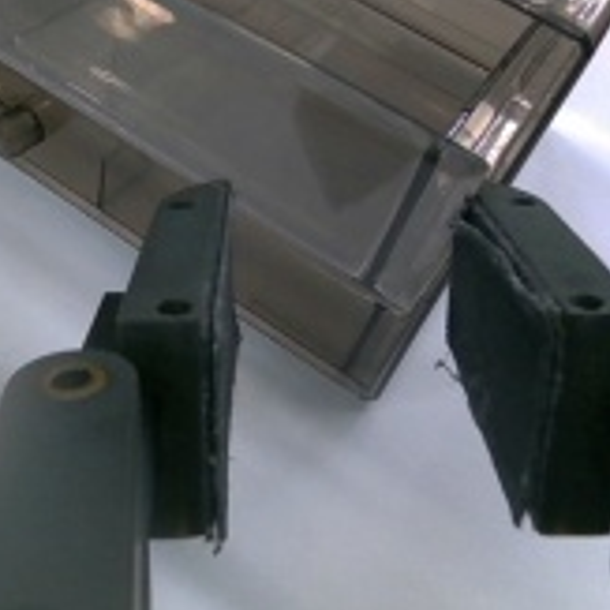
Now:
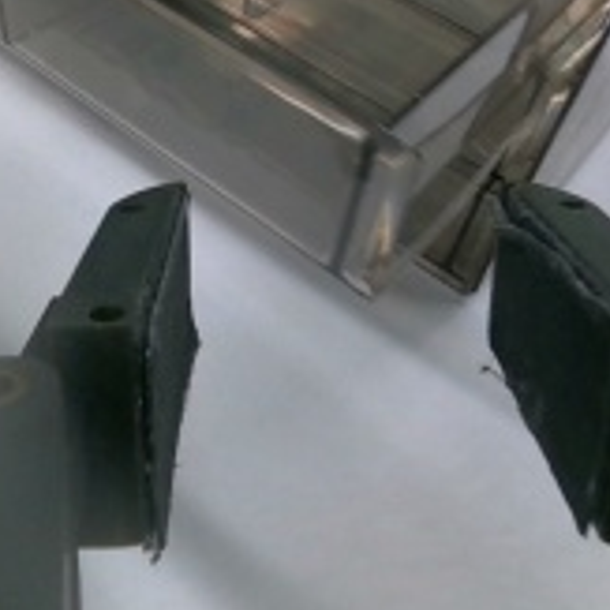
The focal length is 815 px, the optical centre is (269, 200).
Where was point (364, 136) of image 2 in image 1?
moved
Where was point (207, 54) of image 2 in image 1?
moved
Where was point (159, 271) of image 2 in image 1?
on the gripper
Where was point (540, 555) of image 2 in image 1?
out of view
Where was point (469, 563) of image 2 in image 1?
out of view
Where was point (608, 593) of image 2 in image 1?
out of view
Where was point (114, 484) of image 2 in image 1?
on the gripper
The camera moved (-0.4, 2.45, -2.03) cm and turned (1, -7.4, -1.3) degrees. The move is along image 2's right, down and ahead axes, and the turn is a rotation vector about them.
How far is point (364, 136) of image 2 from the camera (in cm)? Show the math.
In image 1: it moved, so can't triangulate
Estimated depth ≈ 9.6 cm
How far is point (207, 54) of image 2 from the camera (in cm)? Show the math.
In image 1: it moved, so can't triangulate
Estimated depth ≈ 10.7 cm
